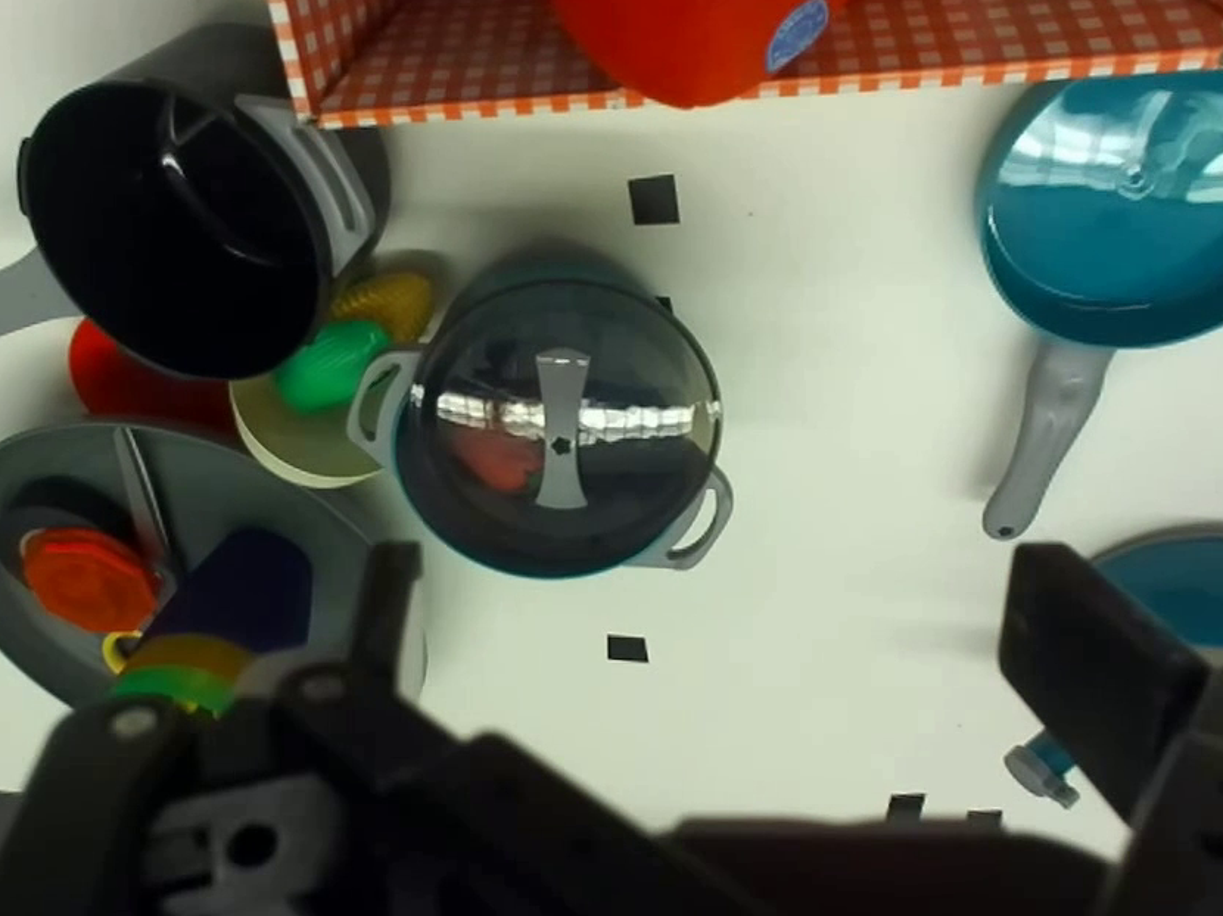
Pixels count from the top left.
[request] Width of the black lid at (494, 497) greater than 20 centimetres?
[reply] No
